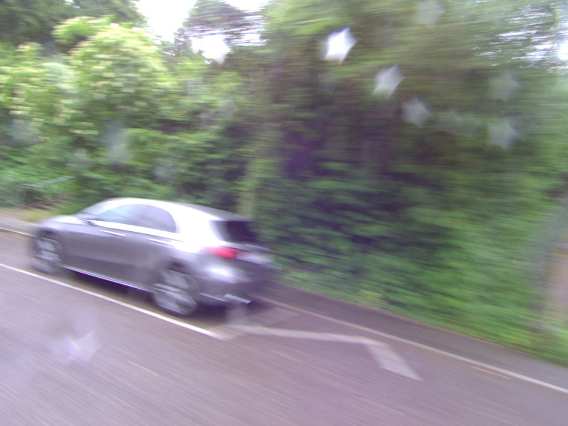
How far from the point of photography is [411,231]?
737 cm

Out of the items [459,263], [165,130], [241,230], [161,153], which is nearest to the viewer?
[241,230]

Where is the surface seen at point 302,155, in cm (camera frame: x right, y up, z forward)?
(42, 127, 839)

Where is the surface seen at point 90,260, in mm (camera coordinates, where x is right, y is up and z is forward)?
(-2861, -682, 5461)

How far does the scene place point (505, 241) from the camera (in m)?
9.16

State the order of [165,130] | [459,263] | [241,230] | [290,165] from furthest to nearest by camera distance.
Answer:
[165,130] > [290,165] > [459,263] > [241,230]

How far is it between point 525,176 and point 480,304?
3907 millimetres

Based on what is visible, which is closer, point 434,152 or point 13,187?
point 434,152

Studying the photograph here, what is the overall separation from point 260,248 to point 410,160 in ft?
12.6

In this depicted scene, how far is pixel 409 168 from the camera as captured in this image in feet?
22.2

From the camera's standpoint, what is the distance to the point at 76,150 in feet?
37.2

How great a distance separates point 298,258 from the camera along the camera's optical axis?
28.9 feet

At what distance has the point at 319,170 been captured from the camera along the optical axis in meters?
9.02

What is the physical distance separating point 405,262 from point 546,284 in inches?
99.0

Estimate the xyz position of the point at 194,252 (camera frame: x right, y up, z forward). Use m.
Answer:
(-1.16, -0.50, 4.74)

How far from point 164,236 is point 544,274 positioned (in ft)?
22.3

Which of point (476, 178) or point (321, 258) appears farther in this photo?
point (321, 258)

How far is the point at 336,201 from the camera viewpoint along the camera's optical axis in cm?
799

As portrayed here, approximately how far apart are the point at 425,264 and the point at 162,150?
737cm

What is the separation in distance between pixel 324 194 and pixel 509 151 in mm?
3903

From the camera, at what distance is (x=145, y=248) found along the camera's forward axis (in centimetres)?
504

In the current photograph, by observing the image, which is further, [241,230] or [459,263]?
[459,263]

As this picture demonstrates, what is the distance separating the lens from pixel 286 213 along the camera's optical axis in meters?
8.81
